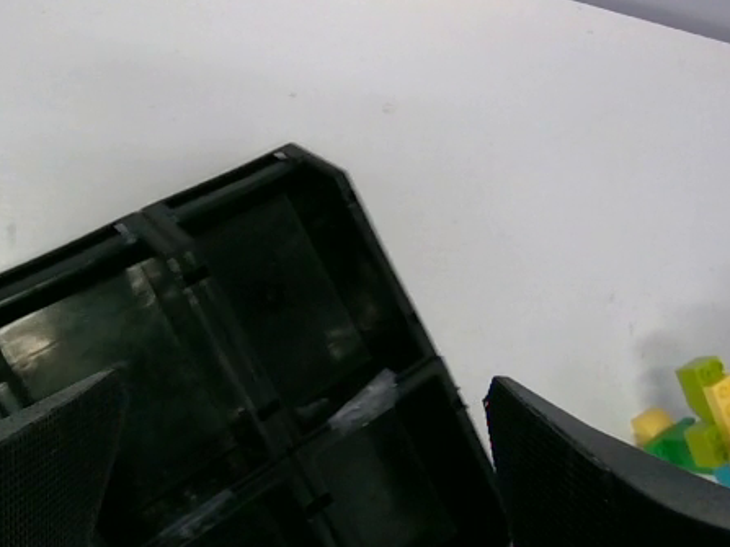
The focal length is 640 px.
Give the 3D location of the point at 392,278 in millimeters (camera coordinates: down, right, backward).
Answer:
(3, 18, -418)

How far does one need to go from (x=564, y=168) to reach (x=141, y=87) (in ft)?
1.25

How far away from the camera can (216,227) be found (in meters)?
0.45

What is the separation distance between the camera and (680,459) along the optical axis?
21.90 inches

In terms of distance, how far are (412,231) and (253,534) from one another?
26.1 centimetres

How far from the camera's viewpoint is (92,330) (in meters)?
0.40

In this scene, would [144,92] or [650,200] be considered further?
[650,200]

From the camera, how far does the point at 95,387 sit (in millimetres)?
129

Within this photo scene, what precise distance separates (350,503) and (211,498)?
0.455 ft

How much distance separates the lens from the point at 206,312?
36.0 cm

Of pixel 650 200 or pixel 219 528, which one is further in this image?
pixel 650 200

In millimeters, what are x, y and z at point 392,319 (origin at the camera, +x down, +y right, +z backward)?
(31, 18, -433)

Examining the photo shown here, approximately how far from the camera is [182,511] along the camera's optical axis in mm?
345

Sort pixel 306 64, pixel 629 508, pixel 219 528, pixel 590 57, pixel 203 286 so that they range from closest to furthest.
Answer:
1. pixel 629 508
2. pixel 203 286
3. pixel 219 528
4. pixel 306 64
5. pixel 590 57

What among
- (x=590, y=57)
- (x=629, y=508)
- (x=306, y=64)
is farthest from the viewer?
(x=590, y=57)

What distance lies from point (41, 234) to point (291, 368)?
0.19m

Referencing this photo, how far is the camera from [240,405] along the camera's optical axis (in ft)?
1.22

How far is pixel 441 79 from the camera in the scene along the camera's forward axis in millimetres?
561

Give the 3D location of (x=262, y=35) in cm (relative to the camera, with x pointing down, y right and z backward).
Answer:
(-18.1, -7.9, -49.2)

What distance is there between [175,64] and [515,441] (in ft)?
1.35

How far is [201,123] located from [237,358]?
0.19m

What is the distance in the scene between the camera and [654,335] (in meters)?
0.63

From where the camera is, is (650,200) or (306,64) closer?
(306,64)
